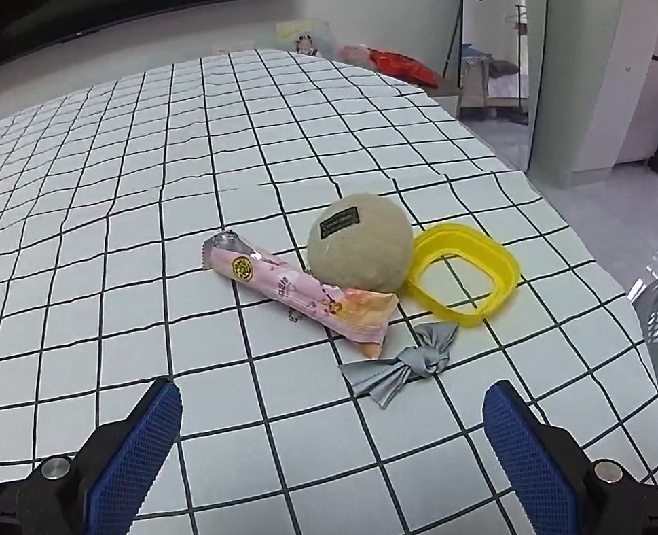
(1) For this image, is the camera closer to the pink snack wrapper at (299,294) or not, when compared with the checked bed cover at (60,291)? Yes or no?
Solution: yes
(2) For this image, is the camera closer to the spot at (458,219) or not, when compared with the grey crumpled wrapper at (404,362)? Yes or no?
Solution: no
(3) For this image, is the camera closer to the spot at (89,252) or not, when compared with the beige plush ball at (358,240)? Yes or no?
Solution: no
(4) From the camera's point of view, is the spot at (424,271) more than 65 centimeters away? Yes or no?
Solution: no
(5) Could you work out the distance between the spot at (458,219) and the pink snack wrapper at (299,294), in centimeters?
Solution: 15.5 centimeters
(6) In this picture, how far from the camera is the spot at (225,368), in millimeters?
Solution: 222 millimeters
